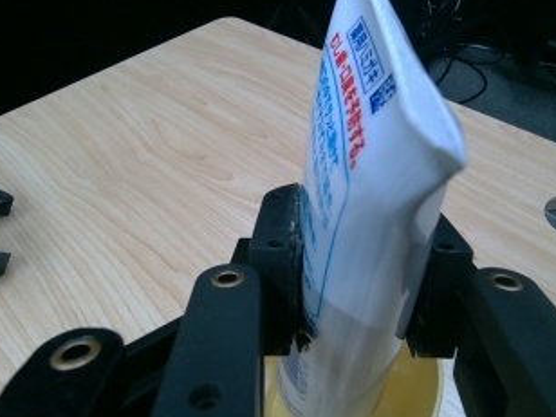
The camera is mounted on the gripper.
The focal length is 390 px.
What's the distance from my viewpoint to the wooden table seen at (111, 170)? I'd estimate 39.6cm.
Is the spot at pixel (296, 11) further away from the camera than the white tube seen at (372, 170)? Answer yes or no. yes
the depth at the spot at pixel (82, 389)? The depth is 5.5cm.
How far away from the viewer does the spot at pixel (179, 107) sit? It's roughly 45.8cm from the lens.
